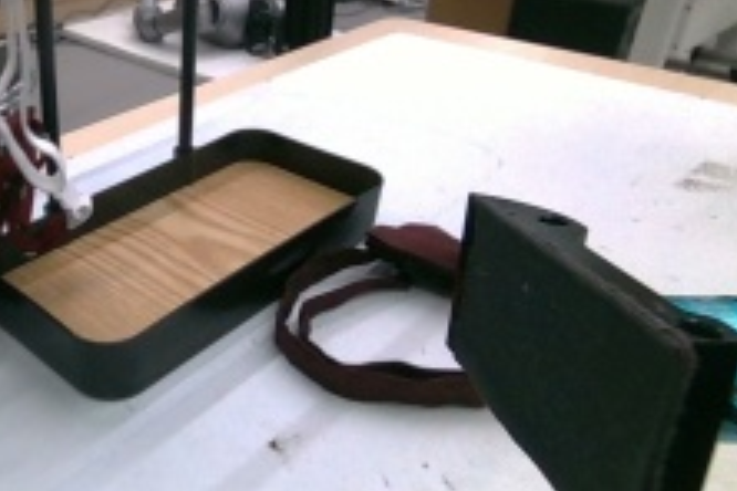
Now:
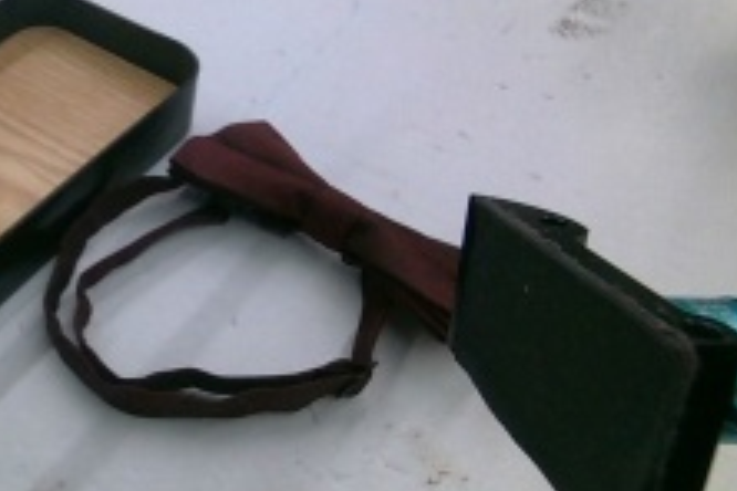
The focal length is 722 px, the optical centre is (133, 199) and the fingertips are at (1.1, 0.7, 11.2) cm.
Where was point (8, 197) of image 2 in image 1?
[237, 256]
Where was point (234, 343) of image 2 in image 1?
[426, 359]
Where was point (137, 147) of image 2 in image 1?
[334, 235]
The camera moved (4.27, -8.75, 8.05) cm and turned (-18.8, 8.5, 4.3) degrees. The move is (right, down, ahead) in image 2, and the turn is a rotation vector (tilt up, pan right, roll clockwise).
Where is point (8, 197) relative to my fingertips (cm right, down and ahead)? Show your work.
In image 1: (237, 256)
Lens distortion: small
Without the rotation = (237, 256) rotated by (18.8, -8.5, -4.3) degrees = (125, 11)
Shift in y = 11 - 197 = -186 px
Pixels from centre = 11 - 199 = -188 px
Depth = (focal length * move down - pixels from centre * move ahead) / shift = (722 * (-8.75) - (-188) * 8.05) / (-186) = (-6317.5 - (-1513.4)) / (-186) = -4804.1 / (-186) = 25.8 cm
Right of the camera = (x - centre x) * depth / focal length = (8 - 133) * 25.8 / 722 = -4.5 cm
Down from the camera = (y - centre y) * depth / focal length = (197 - 199) * 25.8 / 722 = -0.1 cm
Offset = (right, down, depth) - fingertips = (-4.5, -0.1, 25.8) - (1.1, 0.7, 11.2) = (-5.6, -0.8, 14.6) cm
Would closing now pinch that exact spot? no
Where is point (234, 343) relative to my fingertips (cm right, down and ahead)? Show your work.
In image 1: (426, 359)
Lens distortion: small
Without the rotation = (426, 359) rotated by (18.8, -8.5, -4.3) degrees = (306, 100)
Shift in y = 100 - 343 = -243 px
Pixels from centre = 100 - 199 = -99 px
Depth = (focal length * move down - pixels from centre * move ahead) / shift = (722 * (-8.75) - (-99) * 8.05) / (-243) = (-6317.5 - (-796.95)) / (-243) = -5520.55 / (-243) = 22.7 cm
Right of the camera = (x - centre x) * depth / focal length = (234 - 133) * 22.7 / 722 = 3.2 cm
Down from the camera = (y - centre y) * depth / focal length = (343 - 199) * 22.7 / 722 = 4.5 cm
Offset = (right, down, depth) - fingertips = (3.2, 4.5, 22.7) - (1.1, 0.7, 11.2) = (2.1, 3.8, 11.5) cm
Would closing now pinch that exact spot? no
